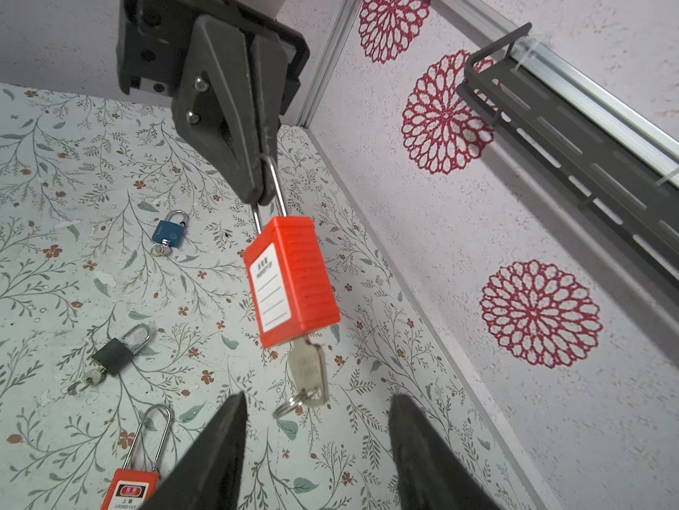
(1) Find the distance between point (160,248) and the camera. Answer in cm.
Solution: About 42 centimetres.
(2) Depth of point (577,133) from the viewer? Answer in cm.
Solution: About 40 centimetres.
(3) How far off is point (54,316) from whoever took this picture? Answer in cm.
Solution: About 31 centimetres.
